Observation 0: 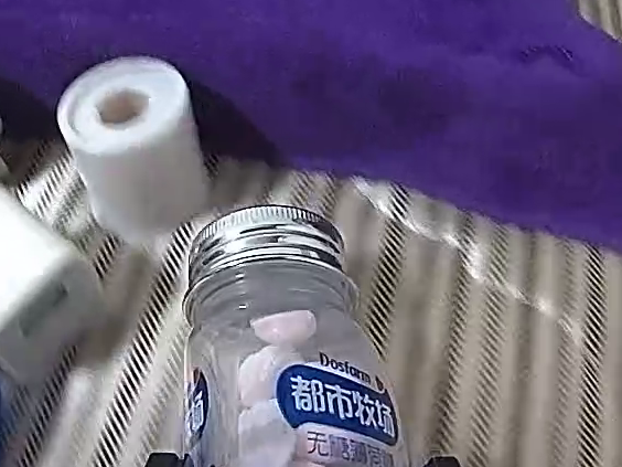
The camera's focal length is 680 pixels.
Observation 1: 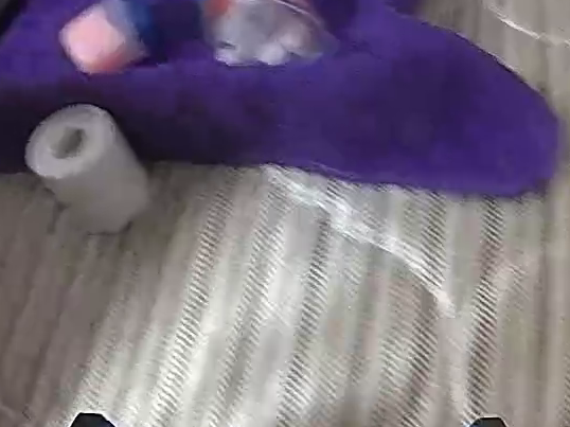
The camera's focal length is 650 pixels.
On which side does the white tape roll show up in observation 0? left
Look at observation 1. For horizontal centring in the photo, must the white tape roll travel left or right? right
